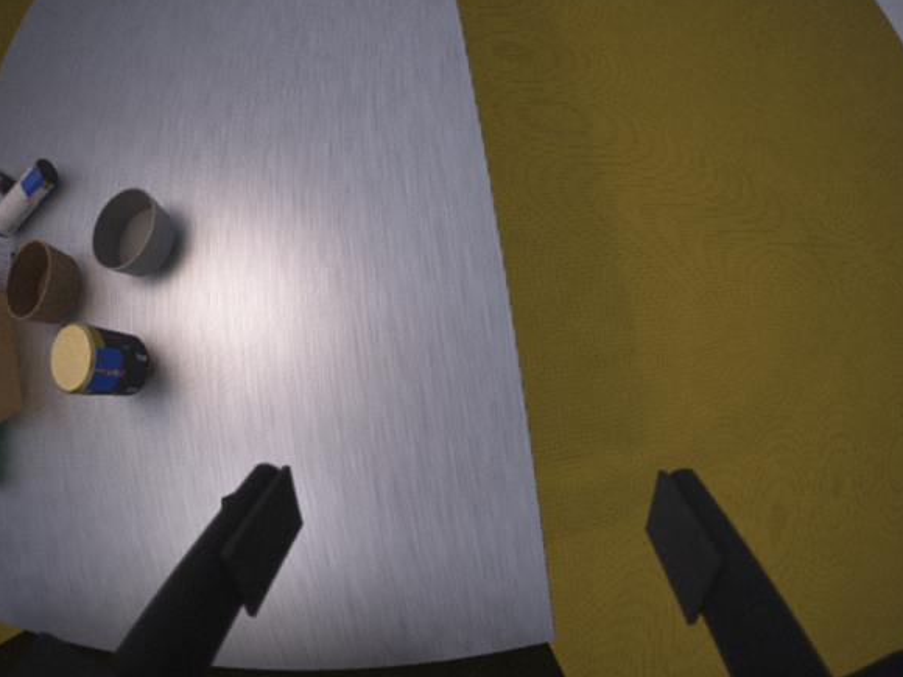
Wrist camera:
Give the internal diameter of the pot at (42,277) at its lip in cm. 9.9 cm
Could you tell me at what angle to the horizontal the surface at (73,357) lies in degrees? 0°
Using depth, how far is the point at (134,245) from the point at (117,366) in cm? 17.4 cm
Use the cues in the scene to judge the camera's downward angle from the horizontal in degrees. 82°
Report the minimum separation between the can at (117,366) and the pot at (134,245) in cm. 6.7 cm
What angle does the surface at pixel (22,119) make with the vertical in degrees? 90°
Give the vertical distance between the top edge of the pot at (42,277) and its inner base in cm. 6.2 cm
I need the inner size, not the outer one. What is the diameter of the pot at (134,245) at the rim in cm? 9.7 cm
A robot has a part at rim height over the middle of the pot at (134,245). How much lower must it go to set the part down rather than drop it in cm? 5.2 cm
